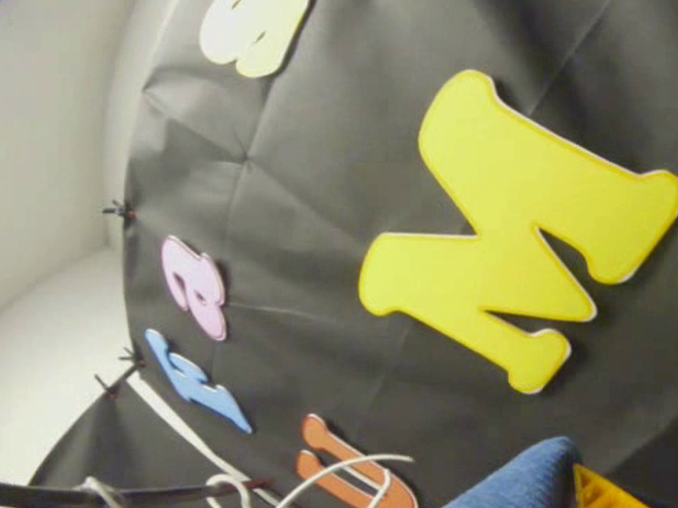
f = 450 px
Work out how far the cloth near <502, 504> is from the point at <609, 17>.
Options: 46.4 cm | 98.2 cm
46.4 cm
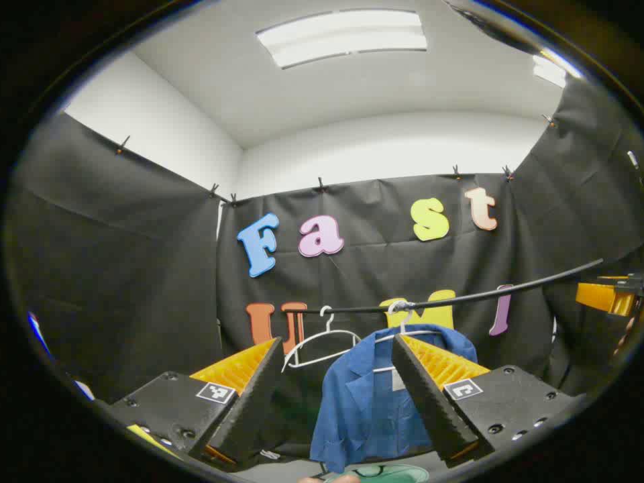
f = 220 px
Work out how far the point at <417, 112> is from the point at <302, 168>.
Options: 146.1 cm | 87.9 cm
146.1 cm
